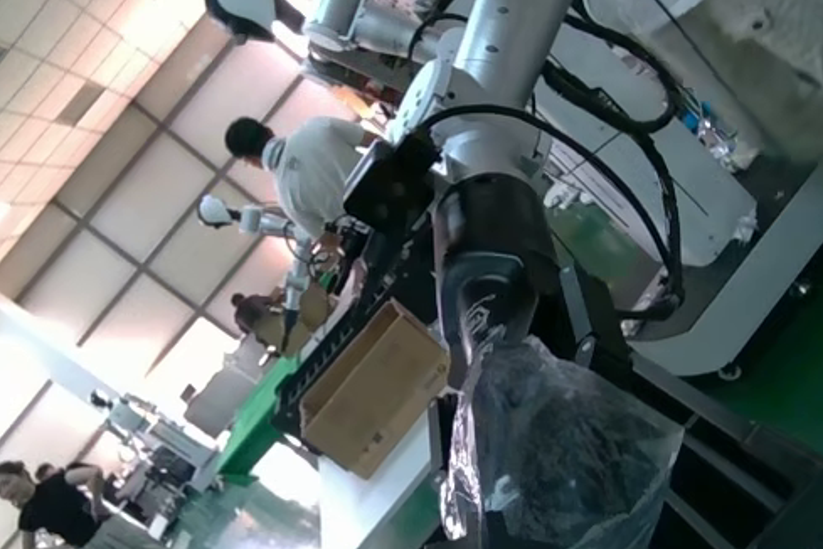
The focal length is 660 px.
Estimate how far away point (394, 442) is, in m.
1.32
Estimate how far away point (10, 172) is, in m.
5.78
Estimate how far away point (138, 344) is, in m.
6.39
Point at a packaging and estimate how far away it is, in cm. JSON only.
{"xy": [391, 373], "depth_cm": 131.3}
